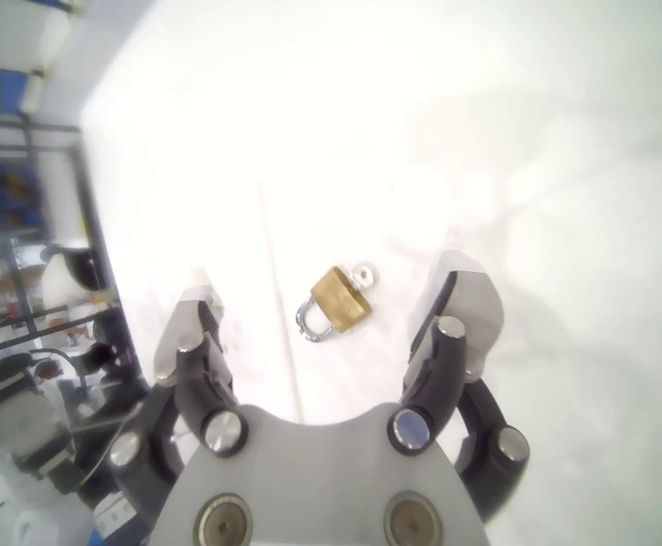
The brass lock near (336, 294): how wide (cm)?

4.3 centimetres or so.

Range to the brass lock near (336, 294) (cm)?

Estimated at 19.3 centimetres.

